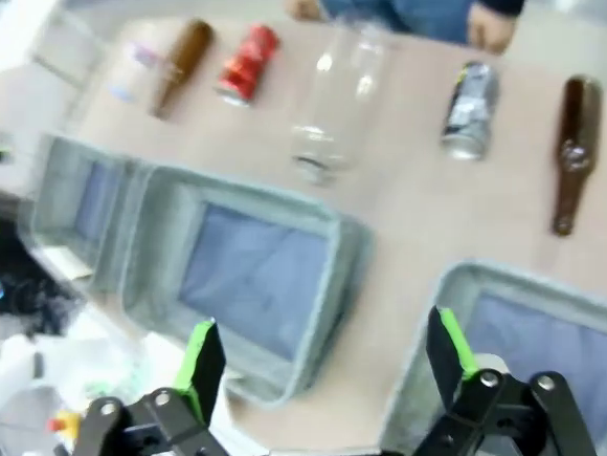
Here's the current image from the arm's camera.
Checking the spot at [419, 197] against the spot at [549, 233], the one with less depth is the spot at [549, 233].
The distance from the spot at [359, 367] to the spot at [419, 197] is 7.2 in.
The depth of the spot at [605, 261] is 10.3 in.
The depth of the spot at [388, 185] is 15.8 in.
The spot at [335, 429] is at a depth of 14.0 in.
